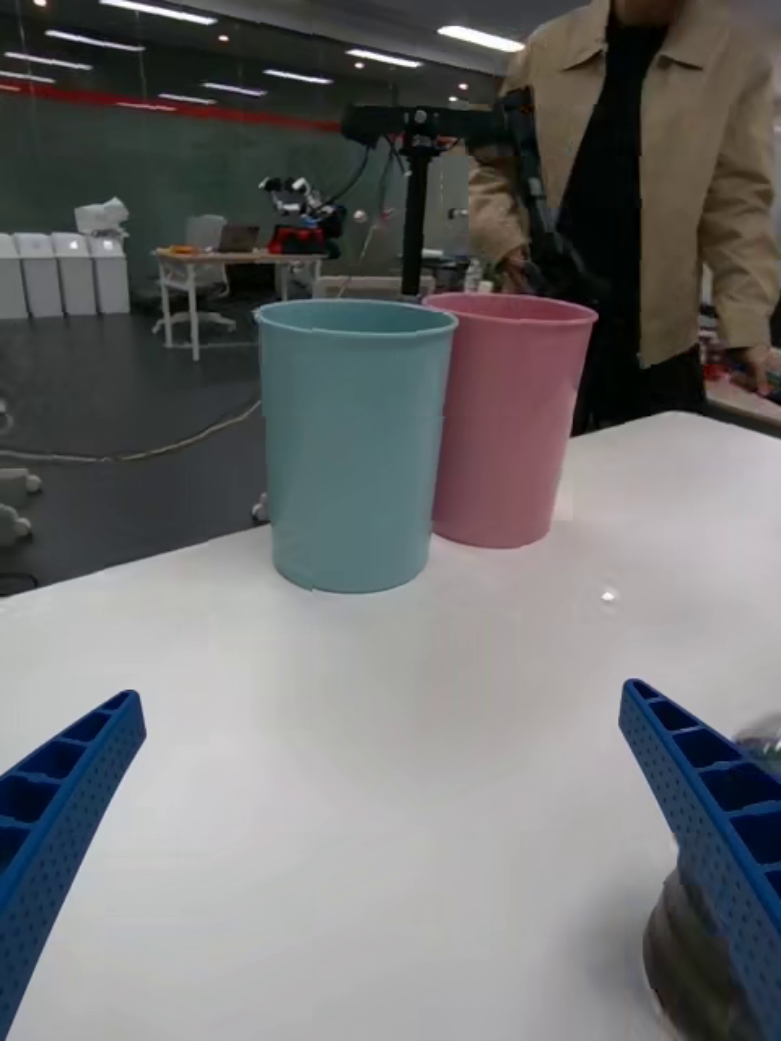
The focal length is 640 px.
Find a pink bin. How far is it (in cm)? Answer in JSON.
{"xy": [513, 381], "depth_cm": 55.6}
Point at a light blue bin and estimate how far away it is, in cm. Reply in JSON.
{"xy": [353, 417], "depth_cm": 47.7}
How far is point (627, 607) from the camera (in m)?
0.555
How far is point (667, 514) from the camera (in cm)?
73.1
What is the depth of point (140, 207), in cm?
582.8
